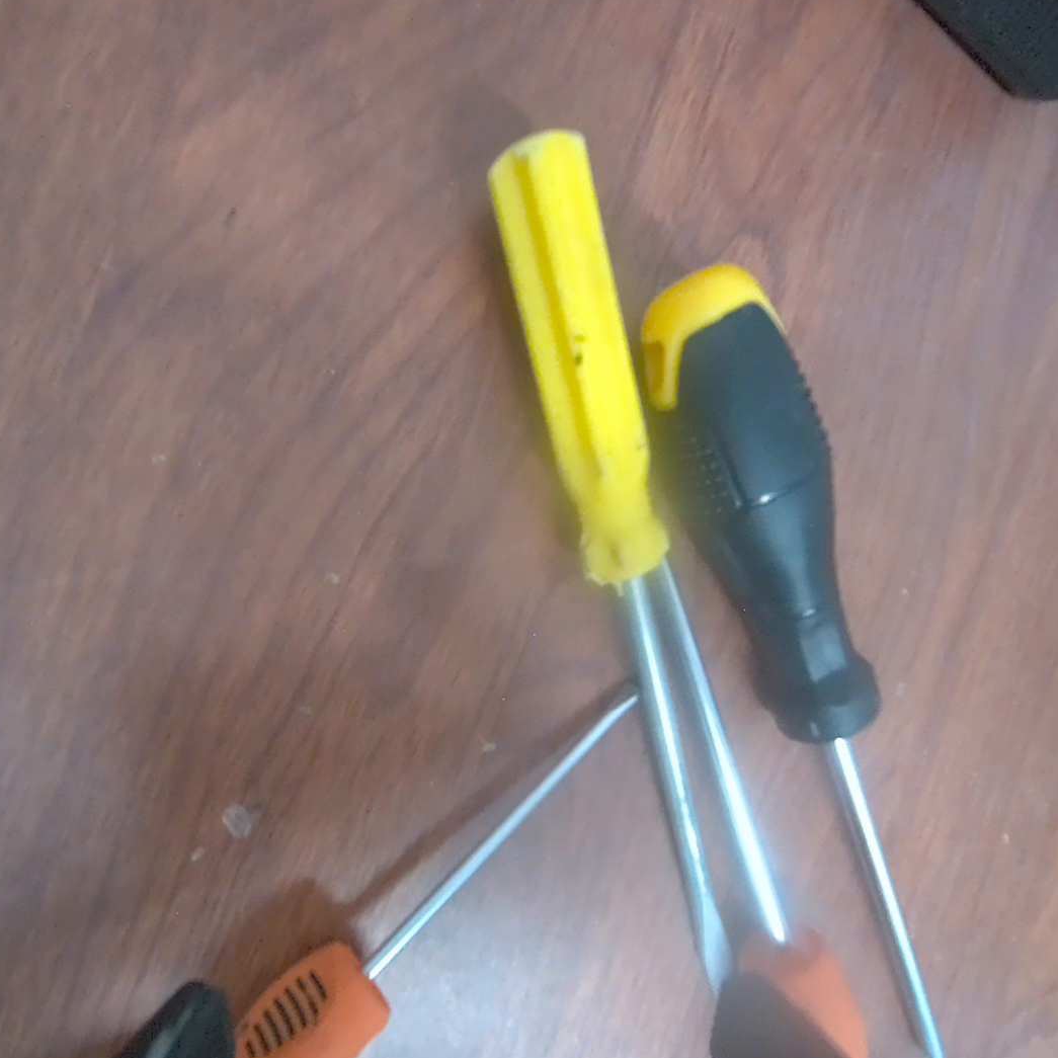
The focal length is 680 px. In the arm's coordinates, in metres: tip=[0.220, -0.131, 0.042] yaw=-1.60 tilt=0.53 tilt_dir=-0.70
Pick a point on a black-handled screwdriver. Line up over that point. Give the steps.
Black-handled screwdriver: at (733, 424)
Where the gripper would land: (418, 887)
Gap right in the image ≈ 0.050 m
Gap up in the image ≈ 0.078 m
Image right, in the arm's axes = (cos(yaw), sin(yaw)) = (cos(-1.60), sin(-1.60)) = (-0.029, -1.000)
Image up, in the arm's axes = (-sin(yaw), cos(yaw)) = (1.000, -0.029)
Move = gap right × image right + gap up × image up = 0.050 × (-0.029, -1.000) + 0.078 × (1.000, -0.029) = (0.077, -0.052) m
Goal = tip + move = (0.220, -0.131) + (0.077, -0.052) = (0.297, -0.183) m
Length of the move = √(0.077² + (-0.052)²) = 0.093 m
Already lined up (within 0.02 m)? 0.093 ≥ 0.02, so no
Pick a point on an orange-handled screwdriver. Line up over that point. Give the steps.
Orange-handled screwdriver: at (322, 1010)
Where the gripper would land: (418, 887)
Gap right in the image ≈ -0.020 m
Gap up in the image ≈ -0.010 m
Image right, in the arm's axes = (cos(yaw), sin(yaw)) = (cos(-1.60), sin(-1.60)) = (-0.029, -1.000)
Image up, in the arm's axes = (-sin(yaw), cos(yaw)) = (1.000, -0.029)
Move = gap right × image right + gap up × image up = -0.020 × (-0.029, -1.000) + (-0.010) × (1.000, -0.029) = (-0.009, 0.020) m
Goal = tip + move = (0.220, -0.131) + (-0.009, 0.020) = (0.211, -0.111) m
Length of the move = √((-0.009)² + 0.020²) = 0.022 m
Already lined up (within 0.02 m)? 0.022 ≥ 0.02, so no
